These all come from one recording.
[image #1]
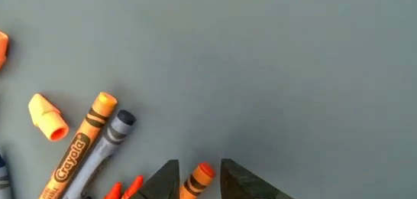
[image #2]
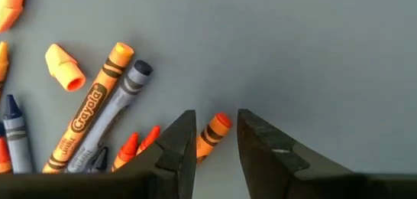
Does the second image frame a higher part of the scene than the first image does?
no

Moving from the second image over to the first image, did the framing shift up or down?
up

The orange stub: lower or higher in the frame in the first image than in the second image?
lower

